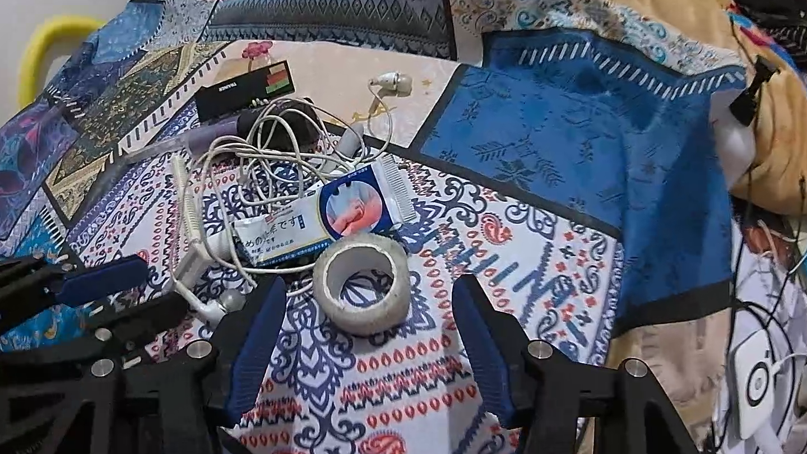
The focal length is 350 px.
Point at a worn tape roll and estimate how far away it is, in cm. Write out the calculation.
Position in the image: (361, 251)
Edges: (357, 234), (365, 335)
Size in pixels = √((365 - 357)² + (335 - 234)²) = 101 px
True size ≈ 4.0 cm
Depth = focal length · true size / size in pixels = 350 · 4.0 / 101 = 13.9 cm
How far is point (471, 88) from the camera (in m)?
0.211
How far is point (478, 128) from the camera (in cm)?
19.1
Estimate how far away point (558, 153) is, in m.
0.174
